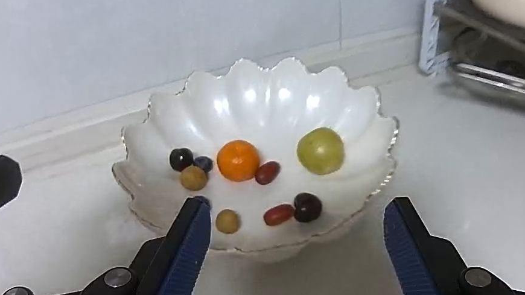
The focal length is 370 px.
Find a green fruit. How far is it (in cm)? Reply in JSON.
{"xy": [320, 148], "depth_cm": 36.9}
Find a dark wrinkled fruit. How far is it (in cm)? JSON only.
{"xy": [182, 156], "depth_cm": 39.3}
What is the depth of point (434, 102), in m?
0.499
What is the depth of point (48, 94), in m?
0.404
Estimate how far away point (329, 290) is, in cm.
28.7
